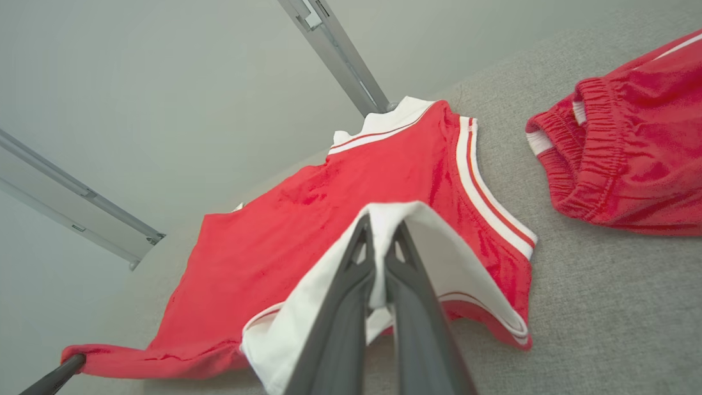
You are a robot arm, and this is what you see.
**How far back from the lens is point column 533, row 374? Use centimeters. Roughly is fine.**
15

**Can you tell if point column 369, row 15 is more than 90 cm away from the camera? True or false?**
false

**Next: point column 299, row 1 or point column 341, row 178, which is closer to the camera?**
point column 341, row 178

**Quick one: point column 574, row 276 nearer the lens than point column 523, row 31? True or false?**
true

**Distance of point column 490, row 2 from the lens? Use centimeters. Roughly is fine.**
55

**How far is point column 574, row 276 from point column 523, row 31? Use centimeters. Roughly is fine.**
58

